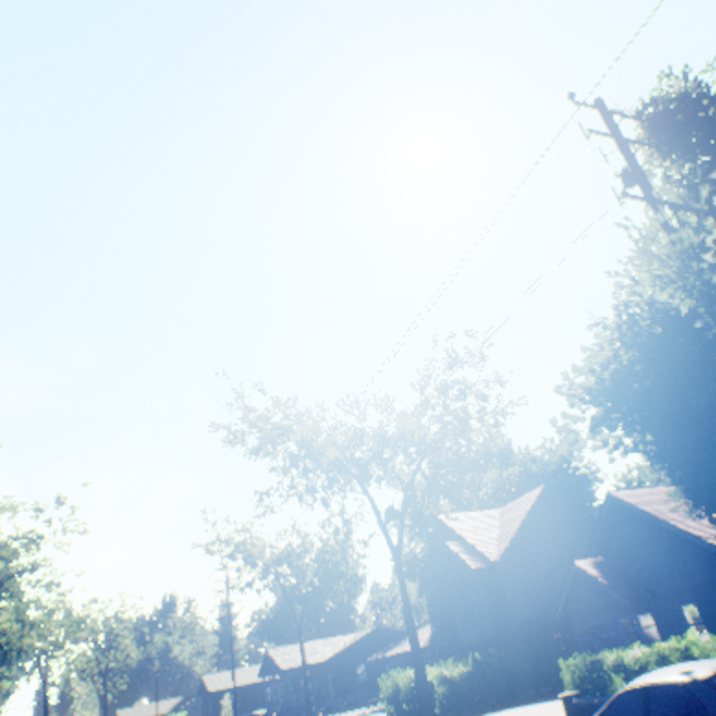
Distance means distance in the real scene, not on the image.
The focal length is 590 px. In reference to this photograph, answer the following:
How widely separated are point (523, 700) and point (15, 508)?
38833 millimetres

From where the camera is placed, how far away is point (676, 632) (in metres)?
24.8

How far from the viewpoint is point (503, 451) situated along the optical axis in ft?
242

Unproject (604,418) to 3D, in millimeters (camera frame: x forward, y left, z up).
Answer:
(13227, -5644, -1362)

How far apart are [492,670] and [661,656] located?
56.0 ft

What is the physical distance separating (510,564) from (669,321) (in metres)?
27.4

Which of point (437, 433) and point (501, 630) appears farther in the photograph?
point (501, 630)

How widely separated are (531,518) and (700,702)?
31.3m

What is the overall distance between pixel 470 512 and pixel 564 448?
117 feet

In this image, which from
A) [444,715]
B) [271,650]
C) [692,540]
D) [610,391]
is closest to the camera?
[610,391]

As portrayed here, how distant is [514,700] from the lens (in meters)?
29.0

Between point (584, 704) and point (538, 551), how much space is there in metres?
22.3

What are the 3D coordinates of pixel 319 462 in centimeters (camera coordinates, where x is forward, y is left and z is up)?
(3276, 202, -572)

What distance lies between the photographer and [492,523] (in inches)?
1626

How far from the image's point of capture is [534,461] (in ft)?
252

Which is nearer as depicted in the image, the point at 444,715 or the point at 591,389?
the point at 591,389

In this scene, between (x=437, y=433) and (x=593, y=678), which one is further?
(x=437, y=433)

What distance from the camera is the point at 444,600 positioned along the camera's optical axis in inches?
1647

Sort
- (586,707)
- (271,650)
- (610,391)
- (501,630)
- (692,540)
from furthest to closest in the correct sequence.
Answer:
1. (271,650)
2. (501,630)
3. (692,540)
4. (586,707)
5. (610,391)

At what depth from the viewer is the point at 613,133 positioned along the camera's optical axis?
38.6ft

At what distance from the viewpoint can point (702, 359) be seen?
12.2 meters

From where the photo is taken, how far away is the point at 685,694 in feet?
28.9

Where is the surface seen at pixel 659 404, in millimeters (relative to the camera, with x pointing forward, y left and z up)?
(12674, -6640, -990)
